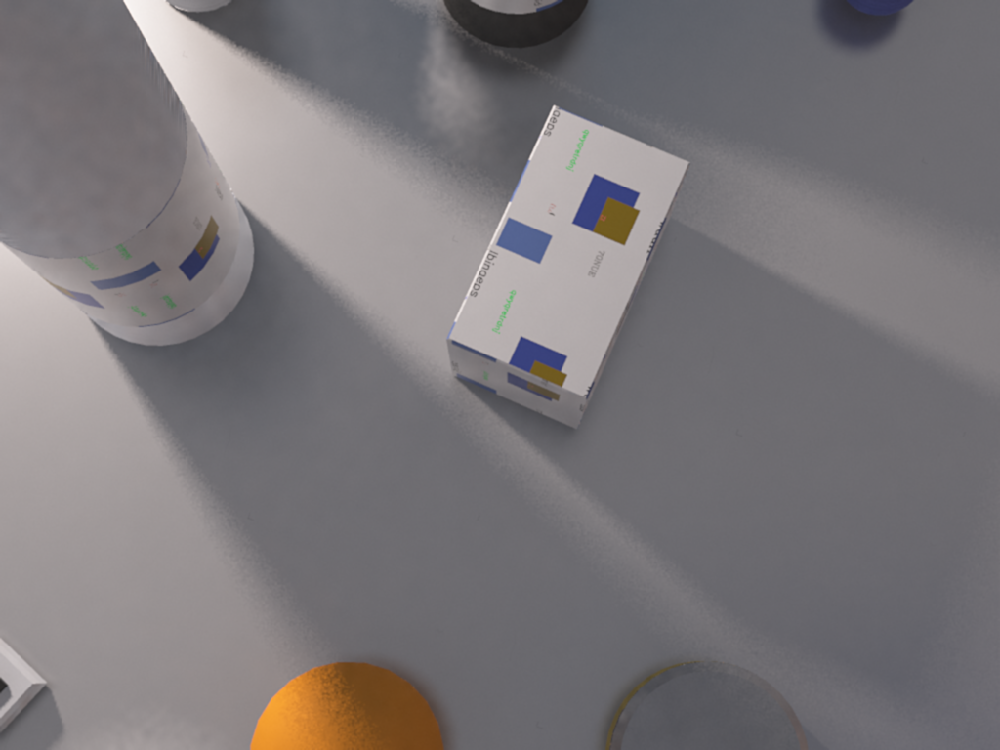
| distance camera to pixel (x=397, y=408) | 0.700 m. |
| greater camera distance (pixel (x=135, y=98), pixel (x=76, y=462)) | Pixel (x=76, y=462). |
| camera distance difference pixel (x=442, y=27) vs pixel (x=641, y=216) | 0.101 m. |
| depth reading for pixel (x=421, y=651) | 0.679 m. |
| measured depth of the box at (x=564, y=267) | 0.630 m. |
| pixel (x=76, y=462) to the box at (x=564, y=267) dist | 0.247 m. |
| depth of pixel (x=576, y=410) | 0.653 m. |
